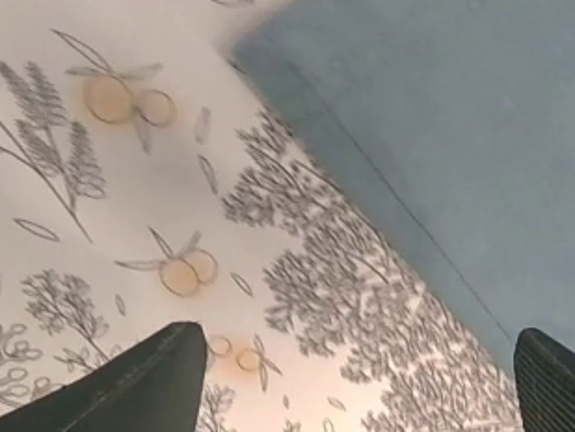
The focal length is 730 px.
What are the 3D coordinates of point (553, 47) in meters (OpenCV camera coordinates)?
(0.063, -0.040, 0.171)

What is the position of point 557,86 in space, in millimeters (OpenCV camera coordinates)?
(66, -31, 173)

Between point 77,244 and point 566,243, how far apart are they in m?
0.126

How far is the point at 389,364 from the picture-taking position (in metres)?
0.200

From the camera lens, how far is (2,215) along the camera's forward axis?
187 mm

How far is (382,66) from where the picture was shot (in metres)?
0.173

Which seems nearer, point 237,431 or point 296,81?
point 296,81

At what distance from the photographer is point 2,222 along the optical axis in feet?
0.616

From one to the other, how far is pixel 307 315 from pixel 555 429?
3.67 inches

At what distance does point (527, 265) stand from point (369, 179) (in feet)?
0.162

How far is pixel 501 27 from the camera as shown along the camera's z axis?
0.555ft

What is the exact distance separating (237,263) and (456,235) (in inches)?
2.26

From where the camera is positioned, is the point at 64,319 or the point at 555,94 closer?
the point at 555,94

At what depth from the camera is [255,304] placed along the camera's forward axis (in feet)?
0.638

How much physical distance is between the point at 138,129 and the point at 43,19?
0.102ft

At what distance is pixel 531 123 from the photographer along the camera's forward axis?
0.177 m

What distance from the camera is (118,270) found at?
7.55 inches

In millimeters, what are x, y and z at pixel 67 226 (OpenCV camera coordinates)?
(-54, 3, 188)

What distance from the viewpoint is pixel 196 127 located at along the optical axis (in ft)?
0.586

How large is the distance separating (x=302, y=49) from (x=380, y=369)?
0.089 m
